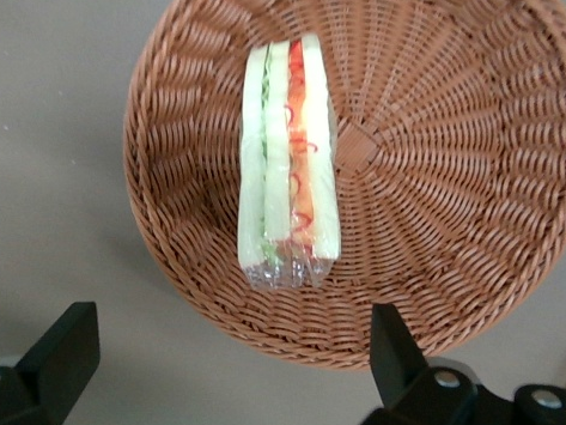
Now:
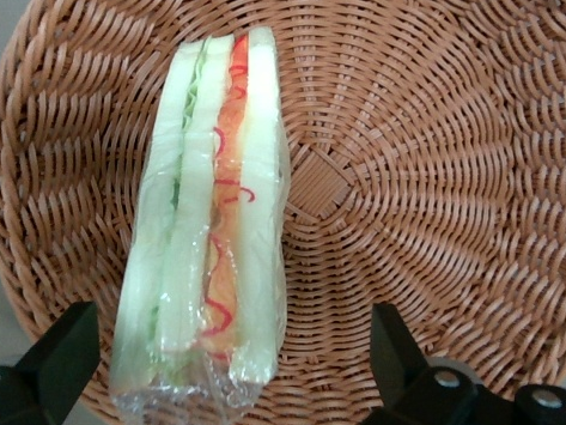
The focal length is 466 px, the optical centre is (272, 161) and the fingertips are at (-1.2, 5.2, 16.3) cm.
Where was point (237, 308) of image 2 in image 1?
[314, 215]
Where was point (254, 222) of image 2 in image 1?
[319, 163]
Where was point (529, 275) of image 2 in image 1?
[517, 207]
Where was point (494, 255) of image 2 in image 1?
[491, 196]
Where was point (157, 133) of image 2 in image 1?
[245, 111]
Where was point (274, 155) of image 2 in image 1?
[328, 121]
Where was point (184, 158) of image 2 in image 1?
[267, 127]
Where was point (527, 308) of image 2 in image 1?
[516, 231]
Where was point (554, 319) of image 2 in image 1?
[535, 236]
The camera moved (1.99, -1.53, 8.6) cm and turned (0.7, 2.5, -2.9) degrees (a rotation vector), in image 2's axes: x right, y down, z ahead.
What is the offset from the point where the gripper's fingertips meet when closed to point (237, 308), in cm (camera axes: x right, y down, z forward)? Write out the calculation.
In image 1: (314, 215)
Lens distortion: small
With the camera's turn undone = (314, 215) rotated by (-0.7, -2.5, 2.9) degrees = (291, 222)
Parallax in y = 222 - 308 = -86 px
Pixels from centre = 222 - 161 = 61 px
Depth = (focal length * move down - pixels from centre * move ahead) / parallax = (466 * (-1.53) - 61 * 8.6) / (-86) = (-712.98 - 524.6) / (-86) = -1237.58 / (-86) = 14.4 cm
Right of the camera = (x - centre x) * depth / focal length = (237 - 272) * 14.4 / 466 = -1.1 cm
Down from the camera = (y - centre y) * depth / focal length = (308 - 161) * 14.4 / 466 = 4.5 cm
From the fingertips = (right, down, depth) - fingertips = (-1.1, 4.5, 14.4) - (-1.2, 5.2, 16.3) = (0.1, -0.7, -1.9) cm
Between the fingers? maybe
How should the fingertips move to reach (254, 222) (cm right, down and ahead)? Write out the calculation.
In image 1: (319, 163)
Lens distortion: small
With the camera's turn undone = (319, 163) rotated by (-0.7, -2.5, 2.9) degrees = (298, 171)
Parallax in y = 171 - 222 = -51 px
Pixels from centre = 171 - 161 = 10 px
Depth = (focal length * move down - pixels from centre * move ahead) / parallax = (466 * (-1.53) - 10 * 8.6) / (-51) = (-712.98 - 86) / (-51) = -798.98 / (-51) = 15.7 cm
Right of the camera = (x - centre x) * depth / focal length = (254 - 272) * 15.7 / 466 = -0.6 cm
Down from the camera = (y - centre y) * depth / focal length = (222 - 161) * 15.7 / 466 = 2.1 cm
From the fingertips = (right, down, depth) - fingertips = (-0.6, 2.1, 15.7) - (-1.2, 5.2, 16.3) = (0.6, -3.1, -0.6) cm
Between the fingers? no
